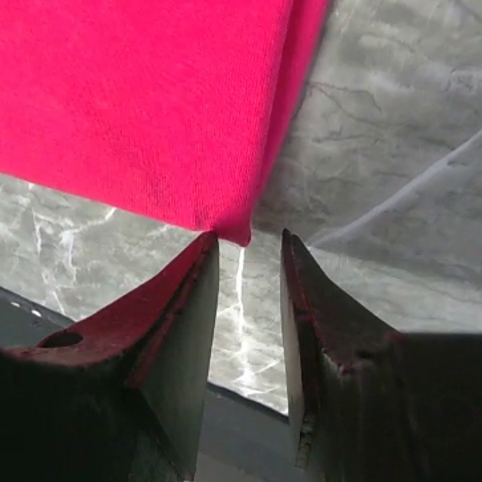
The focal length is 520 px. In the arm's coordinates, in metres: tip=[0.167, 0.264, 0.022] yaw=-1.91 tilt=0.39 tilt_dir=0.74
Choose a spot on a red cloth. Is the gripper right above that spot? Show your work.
Red cloth: pixel (94, 31)
Spot straight below the gripper: (253, 235)
Gap right in the image ≈ -0.035 m
Gap up in the image ≈ 0.061 m
Image right, in the arm's axes = (cos(yaw), sin(yaw)) = (cos(-1.91), sin(-1.91)) = (-0.333, -0.943)
Image up, in the arm's axes = (-sin(yaw), cos(yaw)) = (0.943, -0.333)
Move = gap right × image right + gap up × image up = -0.035 × (-0.333, -0.943) + 0.061 × (0.943, -0.333) = (0.069, 0.013) m
New position = tip + move = (0.167, 0.264) + (0.069, 0.013) = (0.236, 0.277) m
Distance to move = √(0.069² + 0.013²) = 0.070 m
Lined up (within 0.02 m)? 0.070 ≥ 0.02, so no
